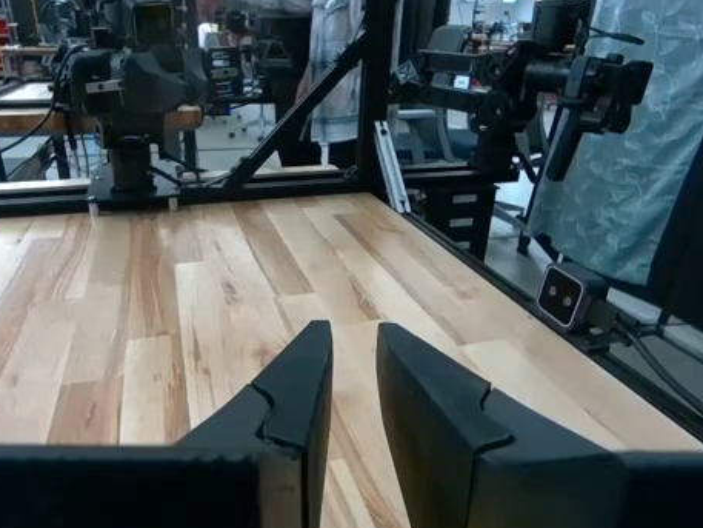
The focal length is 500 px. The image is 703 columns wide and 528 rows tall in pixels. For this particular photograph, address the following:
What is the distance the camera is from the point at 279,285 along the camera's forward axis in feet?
1.68

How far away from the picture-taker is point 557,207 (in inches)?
86.15

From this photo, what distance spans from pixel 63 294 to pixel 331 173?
47.2 centimetres

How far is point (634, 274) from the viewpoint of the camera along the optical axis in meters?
2.02

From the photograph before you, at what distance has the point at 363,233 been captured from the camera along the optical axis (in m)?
0.66

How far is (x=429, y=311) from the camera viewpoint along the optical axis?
1.569ft

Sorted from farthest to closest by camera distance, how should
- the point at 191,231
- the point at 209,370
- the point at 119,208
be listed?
the point at 119,208
the point at 191,231
the point at 209,370

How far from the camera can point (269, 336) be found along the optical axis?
1.398 ft

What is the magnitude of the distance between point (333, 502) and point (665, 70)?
6.356 ft

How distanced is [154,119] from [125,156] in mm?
68

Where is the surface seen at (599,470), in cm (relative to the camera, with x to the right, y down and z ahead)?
(1.9, 1.6, 3.9)

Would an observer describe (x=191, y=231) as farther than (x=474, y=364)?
Yes

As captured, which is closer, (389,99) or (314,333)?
(314,333)

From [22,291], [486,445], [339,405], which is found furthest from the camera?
[22,291]

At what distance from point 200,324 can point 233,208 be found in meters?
0.32

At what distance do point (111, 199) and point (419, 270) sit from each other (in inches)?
17.09

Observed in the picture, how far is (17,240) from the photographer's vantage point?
0.58 meters

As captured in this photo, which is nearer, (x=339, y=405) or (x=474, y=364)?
(x=339, y=405)

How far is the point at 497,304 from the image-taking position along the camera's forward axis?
50.2cm

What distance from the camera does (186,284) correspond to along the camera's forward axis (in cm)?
50.3

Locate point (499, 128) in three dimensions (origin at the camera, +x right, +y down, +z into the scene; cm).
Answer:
(24.6, -22.7, 85.9)

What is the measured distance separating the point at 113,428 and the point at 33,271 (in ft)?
0.94

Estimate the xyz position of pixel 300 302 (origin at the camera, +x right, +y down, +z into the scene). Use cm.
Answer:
(-5.0, 3.8, 48.3)
